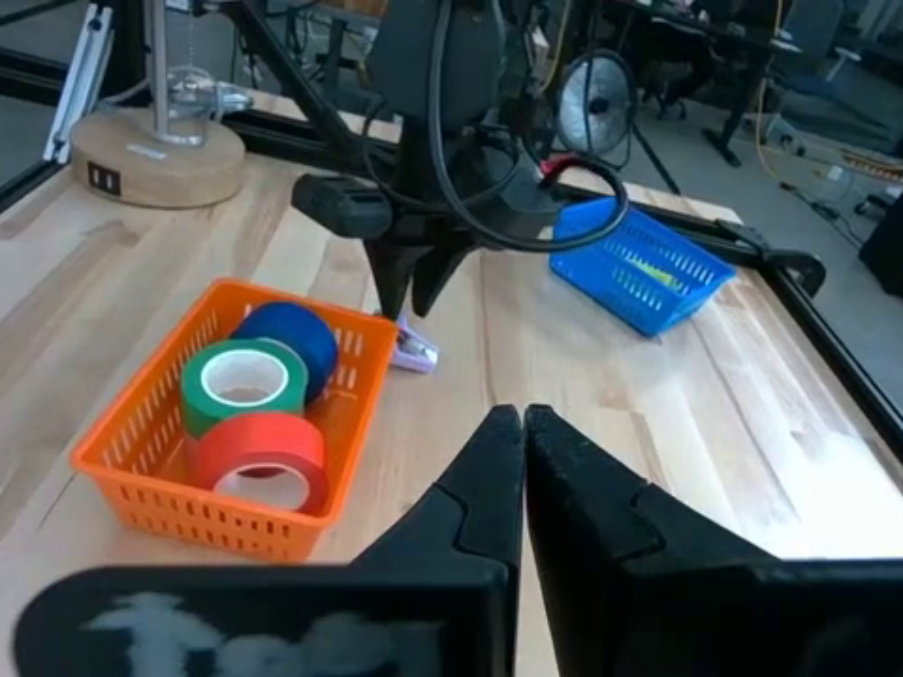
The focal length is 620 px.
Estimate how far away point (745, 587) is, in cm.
4.0
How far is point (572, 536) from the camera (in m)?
0.076
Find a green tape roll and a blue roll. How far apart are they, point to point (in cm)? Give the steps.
Green tape roll: at (243, 375), depth ≈ 31.8 cm
Blue roll: at (285, 322), depth ≈ 34.6 cm
Offset in the image plane ≈ 3.1 cm
Depth offset = 34.6 - 31.8 = 2.8 cm
Total distance = sqrt(offset in the image plane^2 + depth offset^2) = sqrt(3.1^2 + 2.8^2) = 4.2 cm
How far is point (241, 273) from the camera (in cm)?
46.7
